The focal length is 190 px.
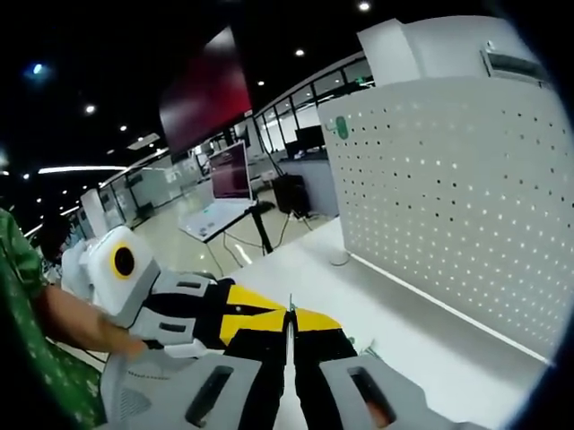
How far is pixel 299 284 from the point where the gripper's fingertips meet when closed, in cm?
32.1

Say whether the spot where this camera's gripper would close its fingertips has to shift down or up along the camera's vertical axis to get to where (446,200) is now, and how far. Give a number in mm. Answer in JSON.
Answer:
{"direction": "up", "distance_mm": 85}

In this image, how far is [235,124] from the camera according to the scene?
523 mm

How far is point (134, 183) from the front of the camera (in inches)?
177.57

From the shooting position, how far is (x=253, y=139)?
493.0 cm

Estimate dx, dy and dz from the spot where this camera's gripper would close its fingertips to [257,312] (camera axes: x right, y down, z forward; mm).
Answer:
(-36, 13, 2)

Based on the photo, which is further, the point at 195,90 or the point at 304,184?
the point at 304,184

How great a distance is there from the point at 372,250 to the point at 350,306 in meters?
0.134

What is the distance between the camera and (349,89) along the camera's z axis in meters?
3.033

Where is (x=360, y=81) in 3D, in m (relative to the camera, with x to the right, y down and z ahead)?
(1.348, -2.718, 2.725)

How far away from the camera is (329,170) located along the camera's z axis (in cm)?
212.3

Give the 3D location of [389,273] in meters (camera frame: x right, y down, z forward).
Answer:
(0.217, 0.114, 0.363)

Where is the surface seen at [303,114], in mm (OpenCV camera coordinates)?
(354, -2841, 4421)

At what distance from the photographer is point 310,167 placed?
2361mm

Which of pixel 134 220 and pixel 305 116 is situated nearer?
pixel 305 116

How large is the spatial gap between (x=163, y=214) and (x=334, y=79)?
634.7 centimetres

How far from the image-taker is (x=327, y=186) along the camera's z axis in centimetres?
226.5

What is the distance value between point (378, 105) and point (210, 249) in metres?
2.826

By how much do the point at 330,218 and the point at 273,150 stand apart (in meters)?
3.808

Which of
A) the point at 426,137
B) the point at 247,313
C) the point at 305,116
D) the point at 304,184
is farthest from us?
the point at 305,116

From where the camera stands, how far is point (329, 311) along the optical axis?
1.116 ft

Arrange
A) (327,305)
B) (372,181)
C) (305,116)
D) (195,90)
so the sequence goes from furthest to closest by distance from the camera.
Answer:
(305,116), (195,90), (327,305), (372,181)

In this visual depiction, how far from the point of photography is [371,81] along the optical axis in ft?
8.390

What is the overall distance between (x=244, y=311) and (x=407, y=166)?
28.0cm

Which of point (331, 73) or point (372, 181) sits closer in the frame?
point (372, 181)

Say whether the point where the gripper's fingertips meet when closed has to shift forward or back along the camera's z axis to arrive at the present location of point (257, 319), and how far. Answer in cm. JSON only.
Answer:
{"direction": "back", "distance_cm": 4.0}

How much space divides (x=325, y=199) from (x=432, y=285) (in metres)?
2.187
